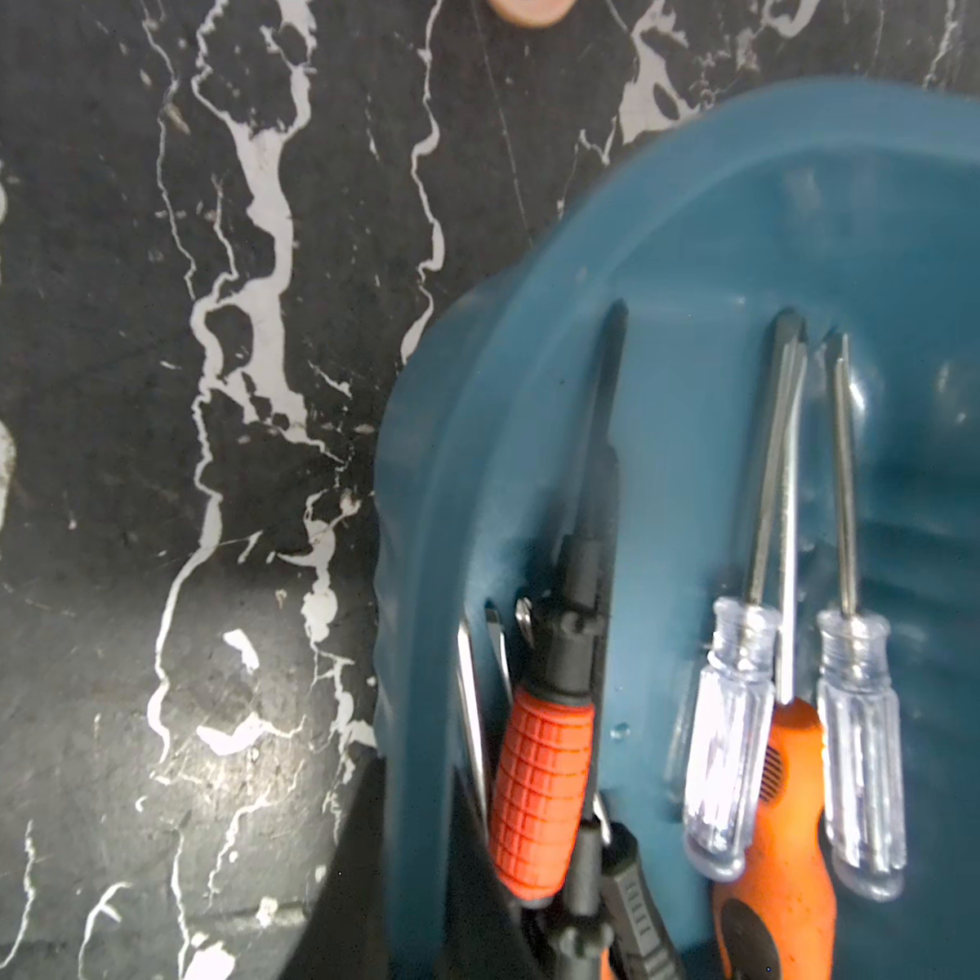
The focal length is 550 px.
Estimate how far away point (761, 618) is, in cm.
14.5
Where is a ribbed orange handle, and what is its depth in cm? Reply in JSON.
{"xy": [544, 763], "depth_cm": 11.6}
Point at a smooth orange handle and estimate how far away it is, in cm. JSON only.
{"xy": [772, 910], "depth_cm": 14.3}
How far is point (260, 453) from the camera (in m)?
0.126
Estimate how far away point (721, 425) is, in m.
0.141
